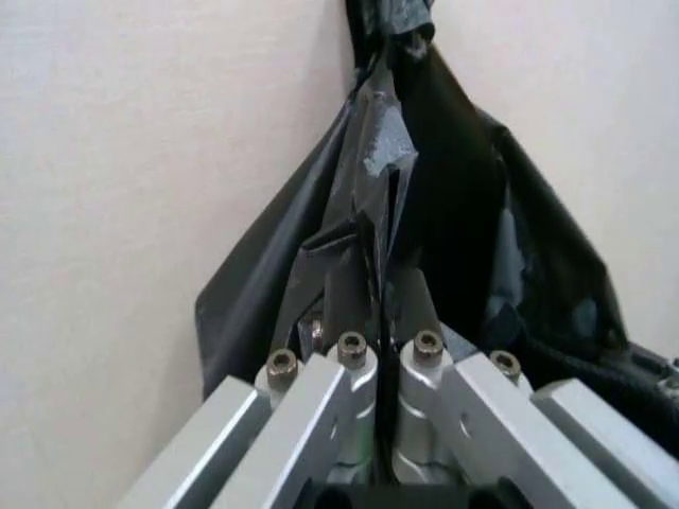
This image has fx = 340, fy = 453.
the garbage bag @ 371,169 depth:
12.4 centimeters
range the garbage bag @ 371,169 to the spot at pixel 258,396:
7.2 centimeters
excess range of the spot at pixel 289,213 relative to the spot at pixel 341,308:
5.8 centimeters
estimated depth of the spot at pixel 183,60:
17.2 centimeters
